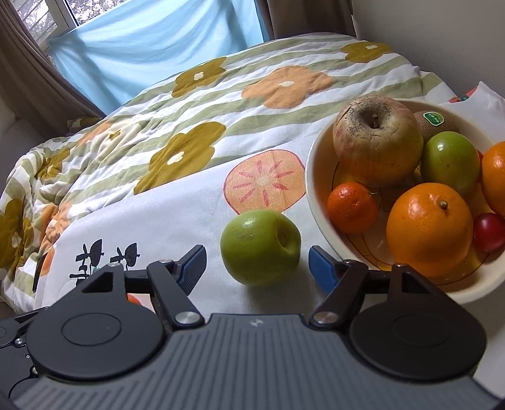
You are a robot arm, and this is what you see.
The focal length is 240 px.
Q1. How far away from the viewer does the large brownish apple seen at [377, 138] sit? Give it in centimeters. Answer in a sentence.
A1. In camera coordinates, the large brownish apple seen at [377, 138] has a depth of 13.9 centimeters.

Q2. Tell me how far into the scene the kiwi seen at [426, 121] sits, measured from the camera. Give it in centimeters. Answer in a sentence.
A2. The camera sees the kiwi seen at [426, 121] at a depth of 15.8 centimeters.

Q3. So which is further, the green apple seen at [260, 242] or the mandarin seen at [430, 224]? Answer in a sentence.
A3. Between the green apple seen at [260, 242] and the mandarin seen at [430, 224], the more distant from the lens is the green apple.

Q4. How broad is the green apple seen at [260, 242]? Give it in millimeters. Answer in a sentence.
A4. Side to side, the width of the green apple seen at [260, 242] is about 52 millimeters.

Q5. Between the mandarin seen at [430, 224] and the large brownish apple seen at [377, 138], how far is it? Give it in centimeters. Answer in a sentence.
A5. The 3D distance between the large brownish apple seen at [377, 138] and the mandarin seen at [430, 224] comes to 6.6 centimeters.

